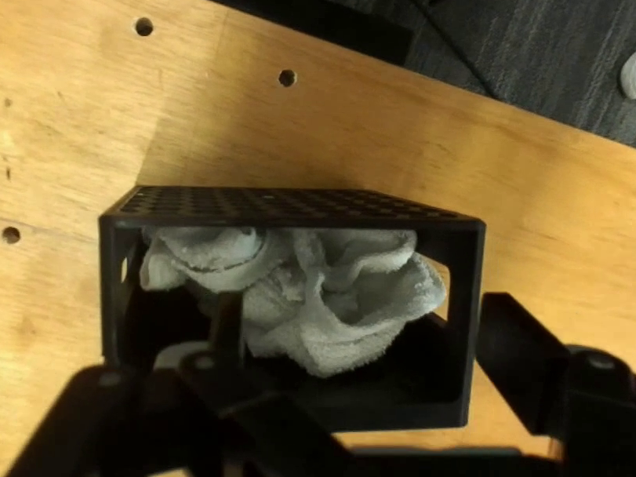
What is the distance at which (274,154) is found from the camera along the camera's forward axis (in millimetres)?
321

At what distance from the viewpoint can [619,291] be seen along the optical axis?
0.384 meters

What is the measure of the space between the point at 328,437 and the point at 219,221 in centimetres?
11.2

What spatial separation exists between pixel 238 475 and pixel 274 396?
15 millimetres

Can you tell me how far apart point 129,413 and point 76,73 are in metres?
0.241

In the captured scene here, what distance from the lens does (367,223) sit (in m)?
0.204

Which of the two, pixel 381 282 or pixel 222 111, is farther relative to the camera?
pixel 222 111

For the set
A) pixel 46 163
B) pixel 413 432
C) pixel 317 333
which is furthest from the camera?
pixel 413 432

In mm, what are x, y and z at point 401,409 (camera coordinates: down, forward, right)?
(62, 213, 30)

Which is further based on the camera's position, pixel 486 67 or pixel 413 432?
pixel 486 67

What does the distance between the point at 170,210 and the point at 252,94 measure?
0.437 ft

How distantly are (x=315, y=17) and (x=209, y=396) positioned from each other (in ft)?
3.652

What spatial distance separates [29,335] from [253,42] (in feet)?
0.668

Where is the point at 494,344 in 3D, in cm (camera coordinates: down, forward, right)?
(2.8, 16.0, 4.7)

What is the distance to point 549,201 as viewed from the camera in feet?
1.189

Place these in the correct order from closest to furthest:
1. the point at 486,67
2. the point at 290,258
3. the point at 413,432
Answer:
1. the point at 290,258
2. the point at 413,432
3. the point at 486,67

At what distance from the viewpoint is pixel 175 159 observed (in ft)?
1.014

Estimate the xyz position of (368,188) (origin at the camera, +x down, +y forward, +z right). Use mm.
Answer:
(-29, 335, 28)

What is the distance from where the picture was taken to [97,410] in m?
0.099

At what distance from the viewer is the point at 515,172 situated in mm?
354

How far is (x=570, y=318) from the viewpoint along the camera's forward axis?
0.380 meters

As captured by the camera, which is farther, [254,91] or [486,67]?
[486,67]

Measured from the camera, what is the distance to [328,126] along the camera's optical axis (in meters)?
0.325
